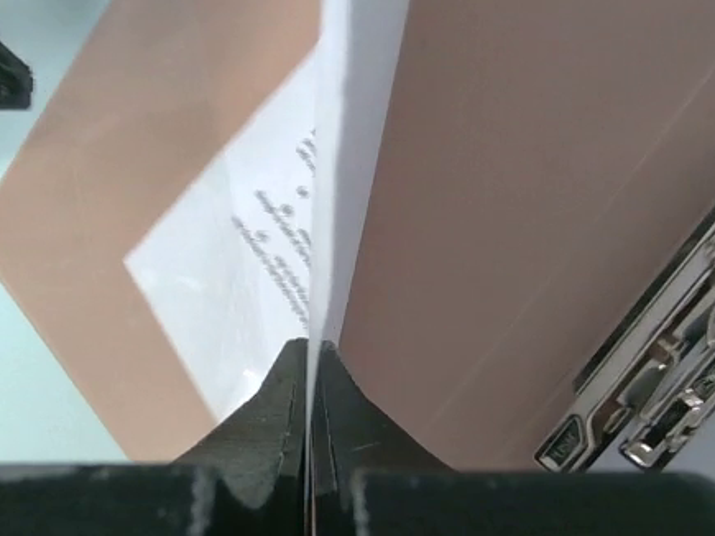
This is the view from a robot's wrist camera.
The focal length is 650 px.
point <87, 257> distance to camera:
26.7 cm
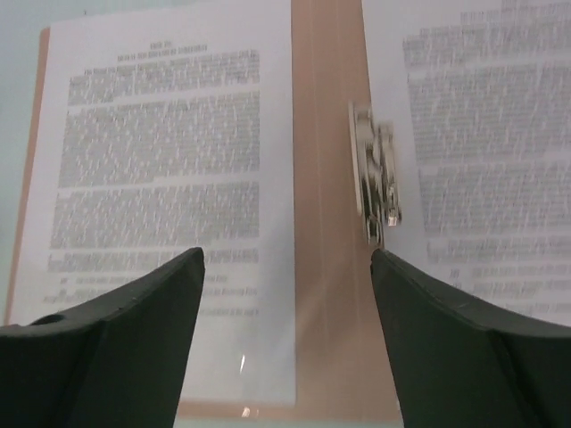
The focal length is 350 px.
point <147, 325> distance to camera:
9.3 cm
